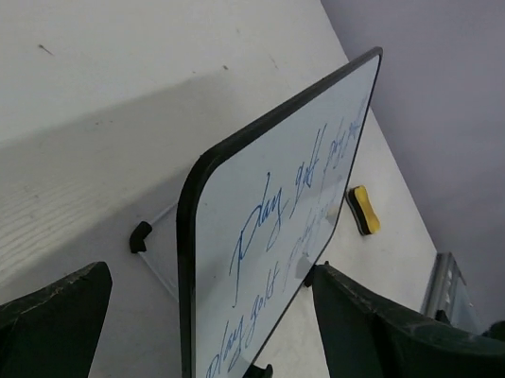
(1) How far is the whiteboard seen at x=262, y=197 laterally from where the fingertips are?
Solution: That's 25 millimeters right.
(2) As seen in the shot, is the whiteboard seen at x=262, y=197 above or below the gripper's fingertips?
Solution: The whiteboard seen at x=262, y=197 appears above the gripper's fingertips in the shot.
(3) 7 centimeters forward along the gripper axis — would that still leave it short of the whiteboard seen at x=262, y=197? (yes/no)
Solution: No
